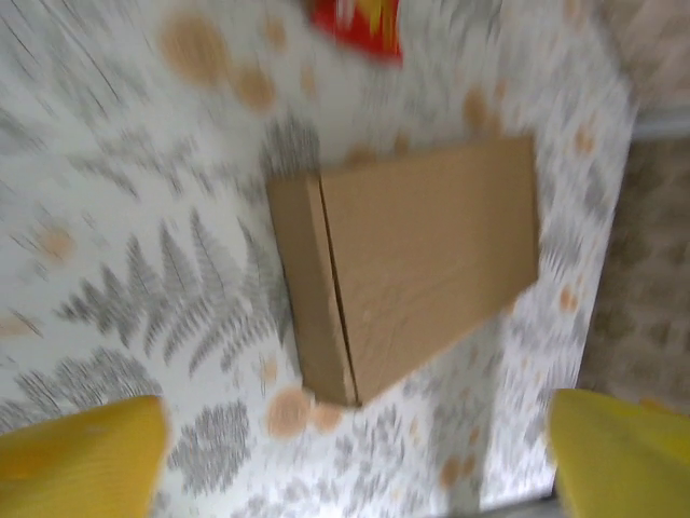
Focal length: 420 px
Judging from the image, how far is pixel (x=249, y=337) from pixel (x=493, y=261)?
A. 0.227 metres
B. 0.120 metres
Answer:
A
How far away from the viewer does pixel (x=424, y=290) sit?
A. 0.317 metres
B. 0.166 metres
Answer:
A
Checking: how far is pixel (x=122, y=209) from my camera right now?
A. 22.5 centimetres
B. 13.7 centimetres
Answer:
A
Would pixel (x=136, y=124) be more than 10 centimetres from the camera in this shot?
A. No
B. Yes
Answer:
B
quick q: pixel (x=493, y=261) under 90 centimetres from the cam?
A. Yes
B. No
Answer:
A
